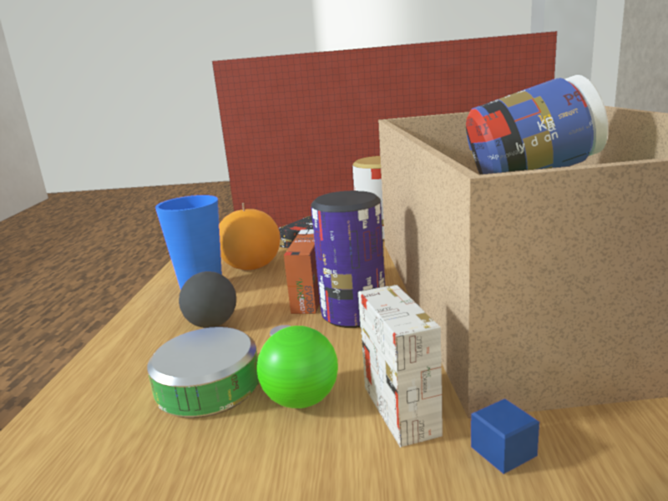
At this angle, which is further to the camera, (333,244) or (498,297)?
(333,244)

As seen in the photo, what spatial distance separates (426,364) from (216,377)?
0.15m

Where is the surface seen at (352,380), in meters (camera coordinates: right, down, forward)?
(0.015, 0.105, 0.420)

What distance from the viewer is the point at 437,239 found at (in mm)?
407

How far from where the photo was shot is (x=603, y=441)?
13.13 inches

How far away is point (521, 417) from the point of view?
31.9 cm

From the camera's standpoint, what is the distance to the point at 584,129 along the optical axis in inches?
19.57

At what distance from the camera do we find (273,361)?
365 mm

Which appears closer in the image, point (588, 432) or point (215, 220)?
point (588, 432)

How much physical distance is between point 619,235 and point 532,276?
2.32 inches

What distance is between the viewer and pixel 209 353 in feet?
1.34

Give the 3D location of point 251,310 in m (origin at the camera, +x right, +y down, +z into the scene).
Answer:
(-0.088, 0.064, 0.560)

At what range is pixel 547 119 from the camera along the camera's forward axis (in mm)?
497

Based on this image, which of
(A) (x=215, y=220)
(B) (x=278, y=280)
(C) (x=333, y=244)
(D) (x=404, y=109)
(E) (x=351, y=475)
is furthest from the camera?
(D) (x=404, y=109)

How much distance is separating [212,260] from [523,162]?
34.6cm

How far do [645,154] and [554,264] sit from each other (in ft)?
0.97

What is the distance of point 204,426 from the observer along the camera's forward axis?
0.38m

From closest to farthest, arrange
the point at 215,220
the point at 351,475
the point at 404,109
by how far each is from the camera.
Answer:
1. the point at 351,475
2. the point at 215,220
3. the point at 404,109

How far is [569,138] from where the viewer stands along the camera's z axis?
19.67 inches

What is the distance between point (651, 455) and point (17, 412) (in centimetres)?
191.2

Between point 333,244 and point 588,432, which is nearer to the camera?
point 588,432

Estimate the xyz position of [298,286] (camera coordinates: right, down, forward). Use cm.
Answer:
(-3.6, 3.7, 53.0)

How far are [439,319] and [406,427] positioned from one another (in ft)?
0.37
